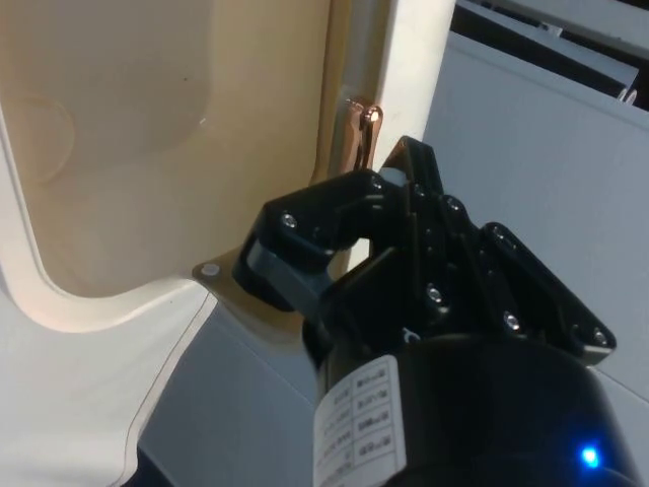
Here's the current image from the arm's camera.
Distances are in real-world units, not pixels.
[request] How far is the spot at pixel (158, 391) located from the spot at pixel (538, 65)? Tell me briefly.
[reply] I'd say 89.9 cm.
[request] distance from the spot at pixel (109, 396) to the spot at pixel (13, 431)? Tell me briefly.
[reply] The distance is about 9.8 cm.
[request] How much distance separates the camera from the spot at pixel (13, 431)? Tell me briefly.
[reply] 57.7 cm or so.
